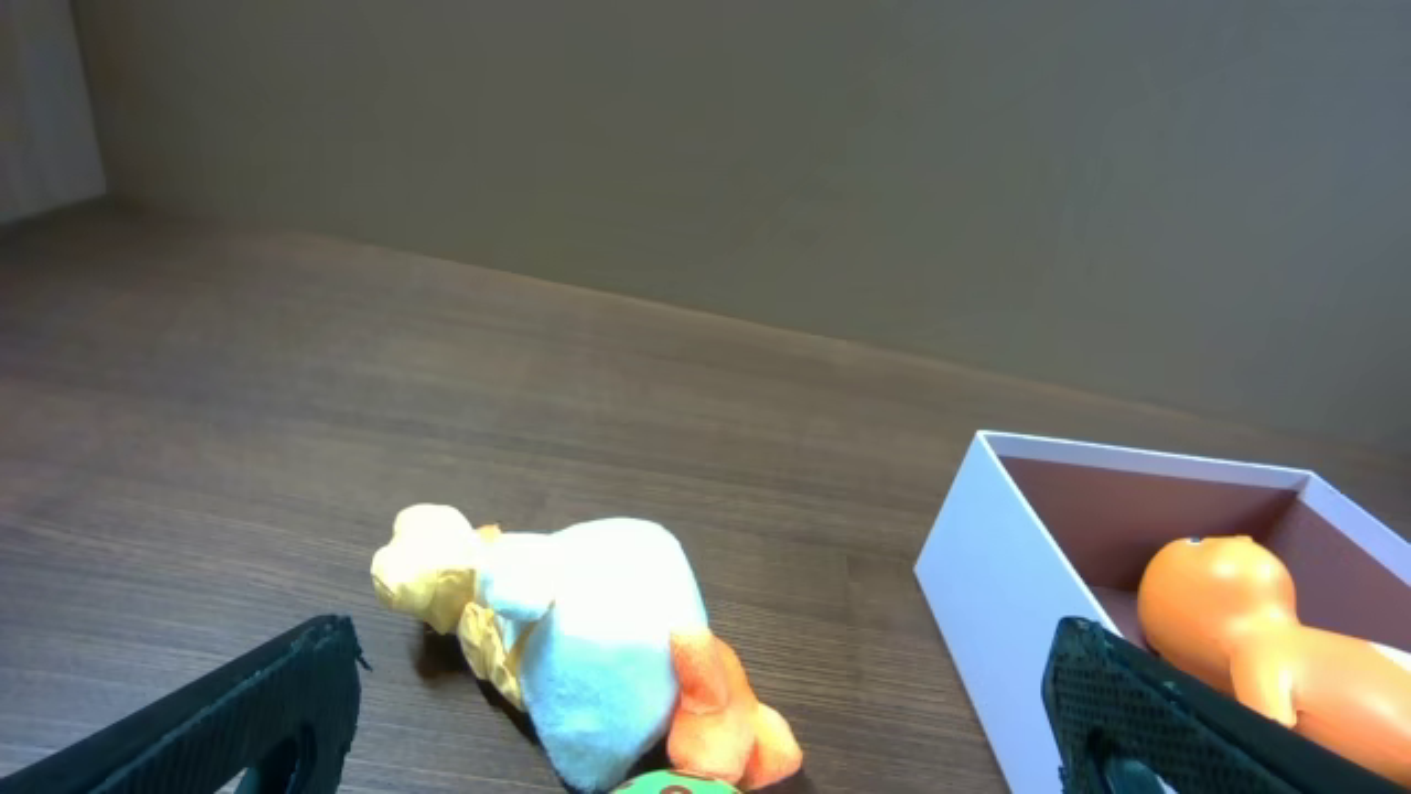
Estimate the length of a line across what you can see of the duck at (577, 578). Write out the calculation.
True size ≈ 8.4 cm
Edge pixels: (478, 678), (637, 519)
Apparent size = sqrt((637 - 478)^2 + (678 - 519)^2) = 225 px
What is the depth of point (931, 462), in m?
0.484
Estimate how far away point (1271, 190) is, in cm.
54.4
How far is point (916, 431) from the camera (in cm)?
51.7
